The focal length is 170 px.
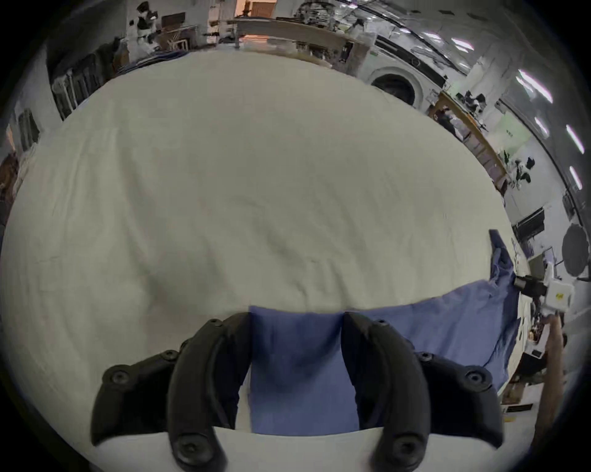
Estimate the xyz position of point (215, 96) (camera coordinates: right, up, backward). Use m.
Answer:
(-0.120, 0.212, -0.190)

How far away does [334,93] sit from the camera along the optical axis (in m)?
0.287

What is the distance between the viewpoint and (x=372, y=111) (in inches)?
11.77

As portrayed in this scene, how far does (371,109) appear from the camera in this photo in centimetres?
30.4

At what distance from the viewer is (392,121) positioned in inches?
12.20

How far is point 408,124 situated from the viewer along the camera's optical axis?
0.343 metres

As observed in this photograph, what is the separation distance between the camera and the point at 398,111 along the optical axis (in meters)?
0.379

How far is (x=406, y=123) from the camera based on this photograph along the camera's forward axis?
0.345m

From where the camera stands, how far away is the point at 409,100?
81.4 cm

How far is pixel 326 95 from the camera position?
268 millimetres
